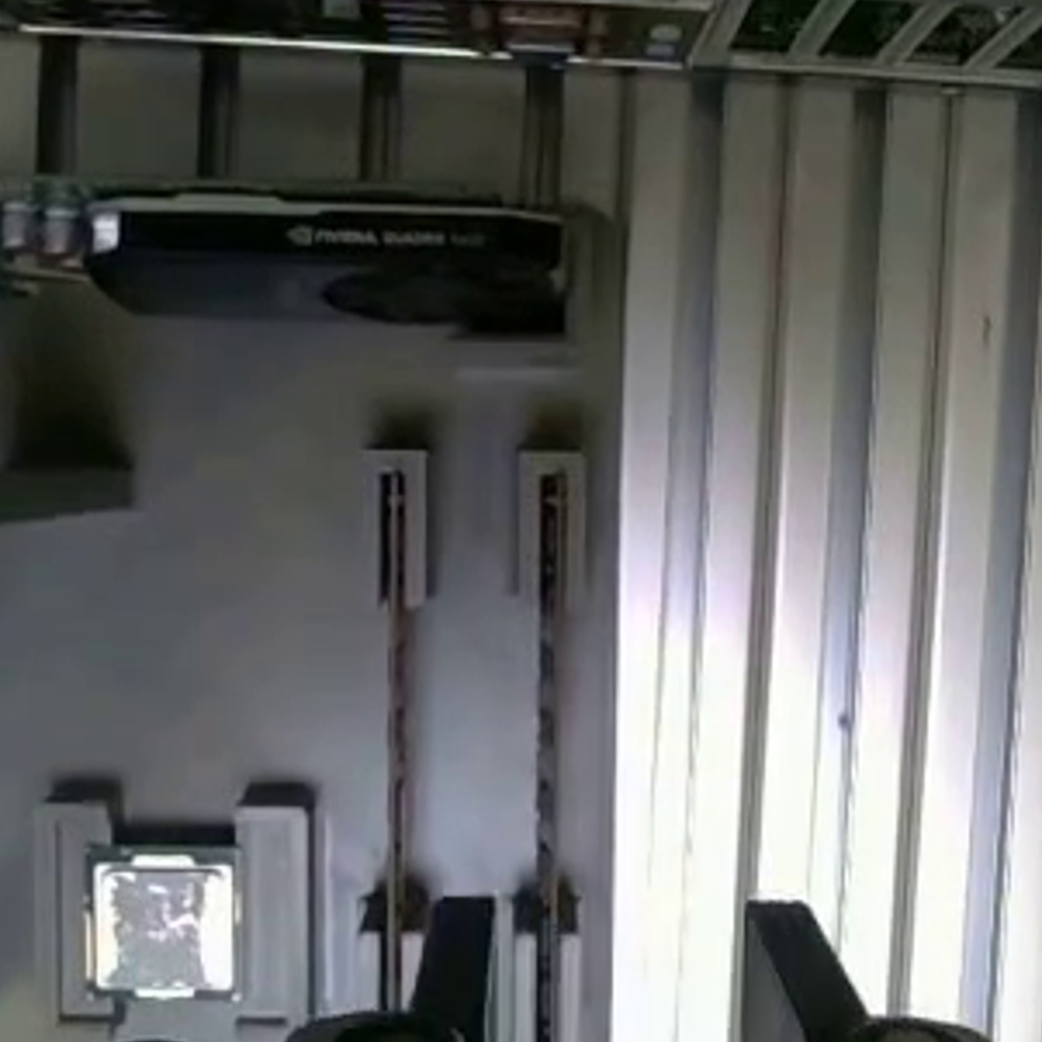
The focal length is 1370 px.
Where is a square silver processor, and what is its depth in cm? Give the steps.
Location: (160, 901)
Opposite edges: (162, 849), (162, 998)
Size in the image = 998 - 849 = 149 px
True size: about 3.6 cm
Distance = focal length * true size / size in the image = 1370 * 3.6 / 149 = 33.1 cm
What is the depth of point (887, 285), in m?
0.332
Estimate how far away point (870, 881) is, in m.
0.342
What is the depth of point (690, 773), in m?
0.339
